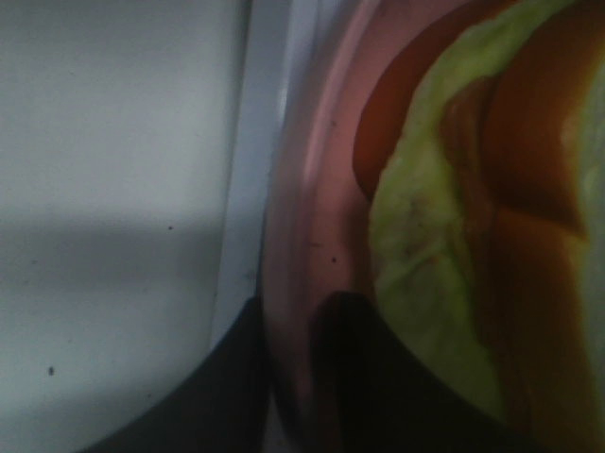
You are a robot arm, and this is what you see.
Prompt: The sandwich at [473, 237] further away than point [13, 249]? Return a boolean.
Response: False

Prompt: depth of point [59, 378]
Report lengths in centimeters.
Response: I'd say 15 cm.

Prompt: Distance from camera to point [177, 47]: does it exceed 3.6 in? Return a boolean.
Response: True

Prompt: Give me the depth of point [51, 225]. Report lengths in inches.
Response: That's 6 in.

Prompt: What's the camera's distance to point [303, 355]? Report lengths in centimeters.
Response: The camera is 10 cm from point [303, 355].

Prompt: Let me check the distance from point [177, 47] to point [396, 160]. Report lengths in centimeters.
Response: My estimate is 9 cm.

